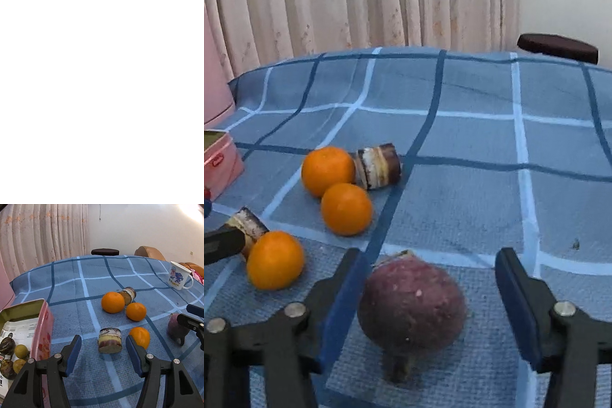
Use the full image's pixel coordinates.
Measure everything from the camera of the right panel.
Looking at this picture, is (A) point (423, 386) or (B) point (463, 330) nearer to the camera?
(A) point (423, 386)

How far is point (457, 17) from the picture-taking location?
1579 mm

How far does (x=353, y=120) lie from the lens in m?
0.335

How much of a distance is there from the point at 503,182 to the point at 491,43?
2.173m

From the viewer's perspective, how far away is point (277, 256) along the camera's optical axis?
0.158 metres

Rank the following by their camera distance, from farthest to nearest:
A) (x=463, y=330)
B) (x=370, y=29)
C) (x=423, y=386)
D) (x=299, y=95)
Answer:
(x=370, y=29)
(x=299, y=95)
(x=463, y=330)
(x=423, y=386)

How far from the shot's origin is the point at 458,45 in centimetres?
171.7

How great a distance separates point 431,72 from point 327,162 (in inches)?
8.93

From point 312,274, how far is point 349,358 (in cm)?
6.5

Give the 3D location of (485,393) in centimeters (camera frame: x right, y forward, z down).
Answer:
(3.6, 11.4, 9.5)

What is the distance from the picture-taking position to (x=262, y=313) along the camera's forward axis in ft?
0.518

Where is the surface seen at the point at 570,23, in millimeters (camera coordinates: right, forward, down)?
(1347, 1736, -1504)

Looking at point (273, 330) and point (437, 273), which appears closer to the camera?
point (273, 330)

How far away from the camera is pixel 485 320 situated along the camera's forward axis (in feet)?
0.473

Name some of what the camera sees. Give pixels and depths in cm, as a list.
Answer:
- woven checked cloth (578, 190): 21.2 cm

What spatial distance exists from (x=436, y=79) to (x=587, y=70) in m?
0.218

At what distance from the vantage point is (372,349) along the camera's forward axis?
0.140 metres

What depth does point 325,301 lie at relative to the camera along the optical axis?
84 millimetres
